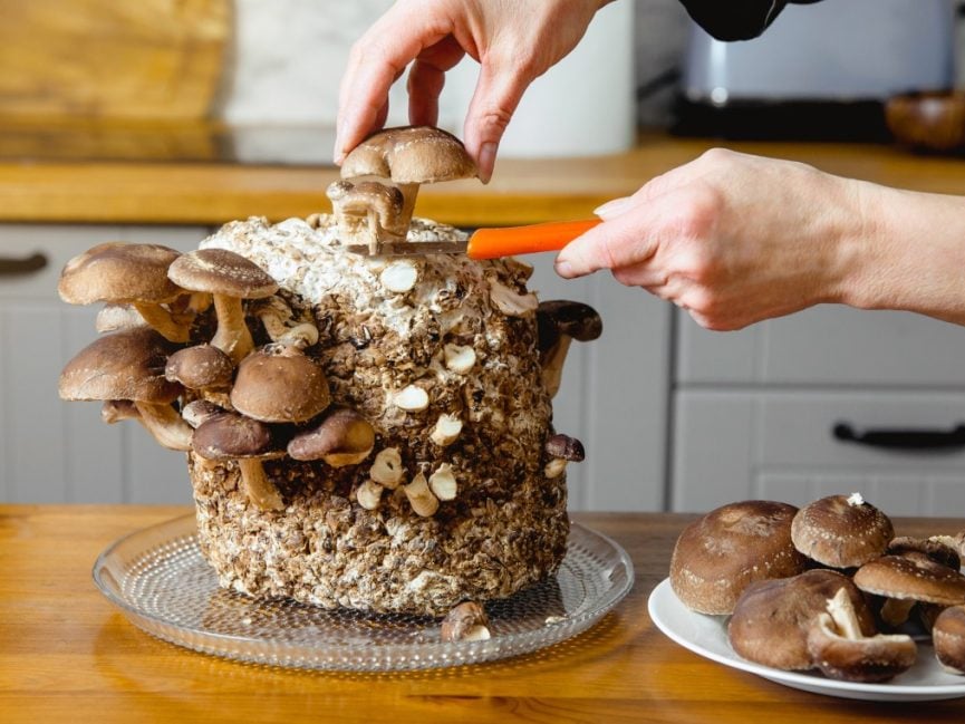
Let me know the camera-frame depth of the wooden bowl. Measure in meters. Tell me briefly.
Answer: 1.965 meters.
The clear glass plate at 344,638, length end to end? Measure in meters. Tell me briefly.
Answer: 0.254 meters.
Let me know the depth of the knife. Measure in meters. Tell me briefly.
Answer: It's about 1.045 meters away.
